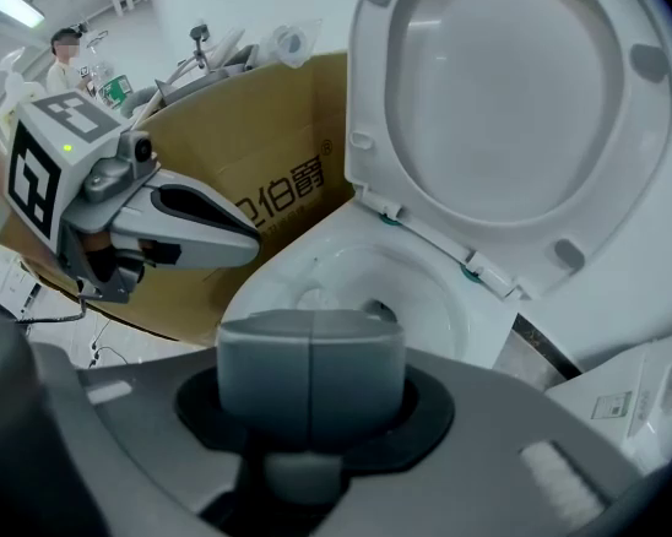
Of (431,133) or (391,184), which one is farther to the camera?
(391,184)

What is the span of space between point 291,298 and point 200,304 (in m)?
0.237

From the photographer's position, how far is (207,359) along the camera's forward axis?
63 millimetres

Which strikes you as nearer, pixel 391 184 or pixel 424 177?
pixel 424 177

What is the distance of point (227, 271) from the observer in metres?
0.372

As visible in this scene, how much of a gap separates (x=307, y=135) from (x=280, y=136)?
5.9 centimetres

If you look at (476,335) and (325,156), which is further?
(325,156)

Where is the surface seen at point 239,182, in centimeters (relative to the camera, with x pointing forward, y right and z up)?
(27.3, -16.7, 14.9)

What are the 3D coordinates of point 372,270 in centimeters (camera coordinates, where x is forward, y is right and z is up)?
(39.4, 7.7, -0.4)

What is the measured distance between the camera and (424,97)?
0.154m

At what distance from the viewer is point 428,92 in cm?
14.7

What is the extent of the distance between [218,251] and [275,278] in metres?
0.193

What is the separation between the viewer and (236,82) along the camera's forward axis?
0.157 m

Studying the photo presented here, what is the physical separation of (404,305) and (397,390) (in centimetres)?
35.2

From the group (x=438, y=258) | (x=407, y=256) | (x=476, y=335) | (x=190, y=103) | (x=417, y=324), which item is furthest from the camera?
(x=417, y=324)

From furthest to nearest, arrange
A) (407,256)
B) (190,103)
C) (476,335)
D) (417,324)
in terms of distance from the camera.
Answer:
(417,324) > (407,256) > (476,335) > (190,103)

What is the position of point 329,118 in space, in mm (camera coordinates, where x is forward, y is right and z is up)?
(300, -7, 299)

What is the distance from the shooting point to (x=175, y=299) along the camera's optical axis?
0.317 meters

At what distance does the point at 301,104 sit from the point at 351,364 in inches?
14.71

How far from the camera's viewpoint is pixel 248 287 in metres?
0.284

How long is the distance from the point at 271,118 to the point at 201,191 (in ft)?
0.705

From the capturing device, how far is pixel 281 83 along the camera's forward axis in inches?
7.83

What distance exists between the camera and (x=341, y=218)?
34.1cm
